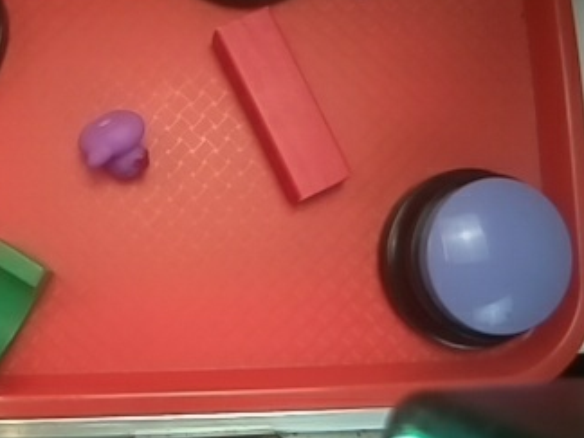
The estimated depth of the purple button seen at (489,260) from the camera is 28.6 cm.
The scene depth at the red bar seen at (276,105) is 29.4 cm.
The estimated depth of the red tray seen at (148,359) from the camera is 27.7 cm.
The distance between the lens and the spot at pixel (319,83) is 31.6 cm.
Seen from the camera, of the spot at pixel (455,233) and the spot at pixel (557,107) the further one is the spot at pixel (557,107).
The distance of the purple button seen at (489,260) from the spot at pixel (460,314) is about 2.7 cm.
